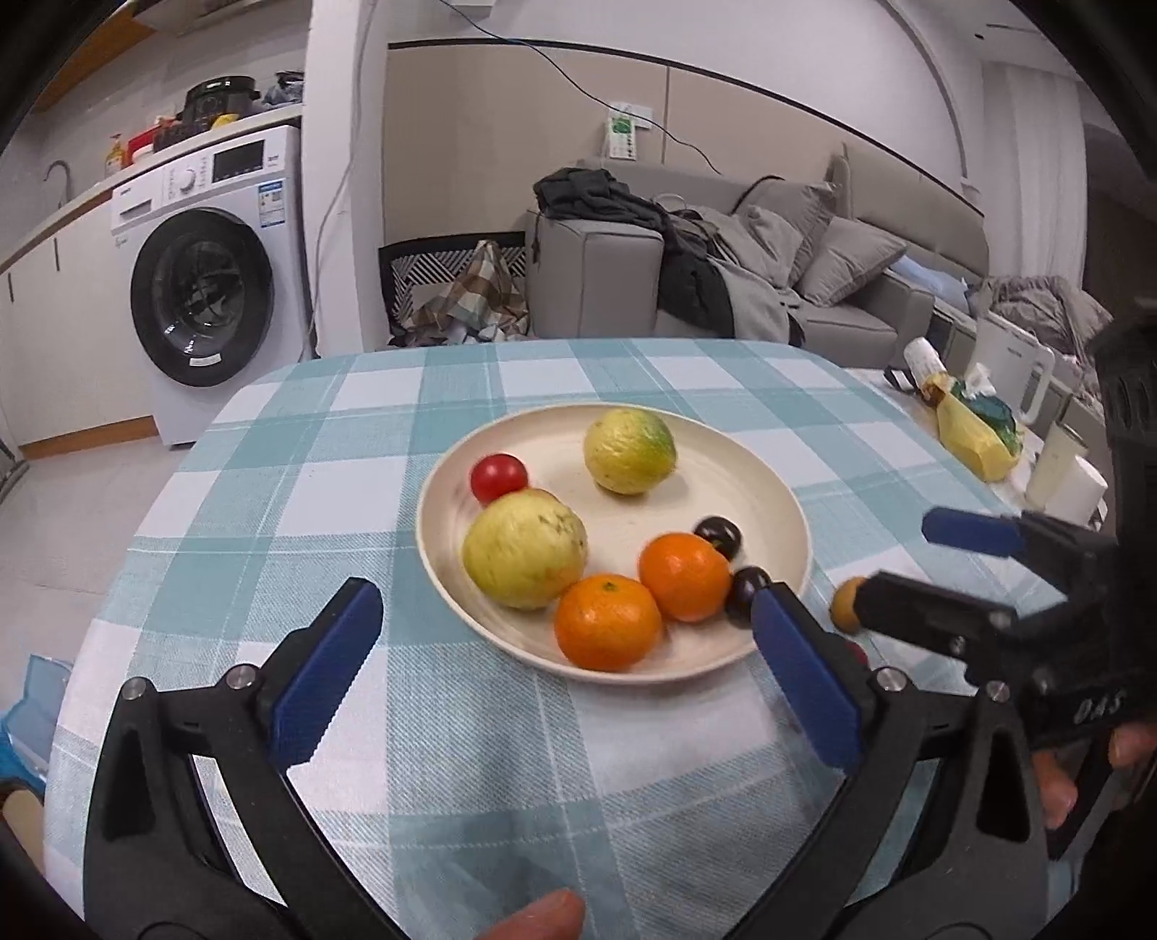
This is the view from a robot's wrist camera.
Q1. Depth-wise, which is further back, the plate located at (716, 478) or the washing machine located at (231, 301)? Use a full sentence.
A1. Measured from the camera, the farther of the plate located at (716, 478) and the washing machine located at (231, 301) is the washing machine.

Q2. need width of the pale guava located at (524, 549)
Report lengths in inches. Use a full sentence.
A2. The pale guava located at (524, 549) is approximately 1.8 inches in width.

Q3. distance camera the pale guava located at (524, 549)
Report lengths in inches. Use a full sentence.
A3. From where the picture was taken, the pale guava located at (524, 549) is about 6.3 inches away.

